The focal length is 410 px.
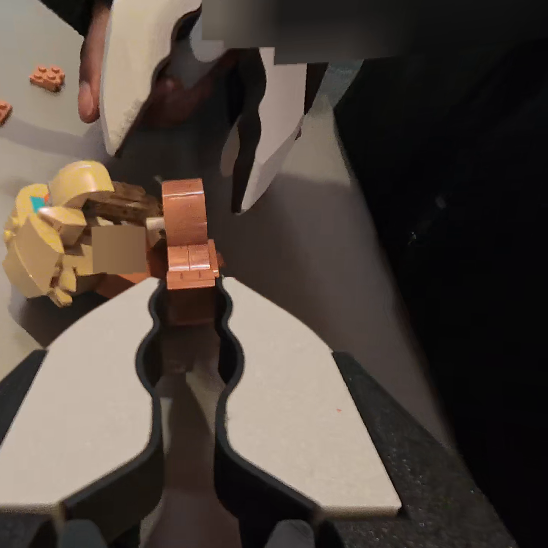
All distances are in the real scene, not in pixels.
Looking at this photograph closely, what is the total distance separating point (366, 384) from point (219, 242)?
0.173 metres

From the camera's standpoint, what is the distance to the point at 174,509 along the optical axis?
153mm

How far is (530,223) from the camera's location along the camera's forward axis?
234mm

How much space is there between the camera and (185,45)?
0.706 ft

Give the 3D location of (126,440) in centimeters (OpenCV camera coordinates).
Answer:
(-2.6, 3.0, 6.6)

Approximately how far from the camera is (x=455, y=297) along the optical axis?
0.269 m

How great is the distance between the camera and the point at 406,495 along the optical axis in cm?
6.7

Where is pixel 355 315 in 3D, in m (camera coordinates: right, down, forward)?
(0.048, 0.028, 0.273)

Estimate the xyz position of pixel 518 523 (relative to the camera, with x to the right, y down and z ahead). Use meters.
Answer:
(0.124, 0.133, 0.231)

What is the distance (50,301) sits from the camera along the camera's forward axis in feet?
0.566

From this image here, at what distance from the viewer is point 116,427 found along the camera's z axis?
68 millimetres

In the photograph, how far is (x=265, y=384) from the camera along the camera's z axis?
84 mm

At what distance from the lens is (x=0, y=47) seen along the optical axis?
246 mm
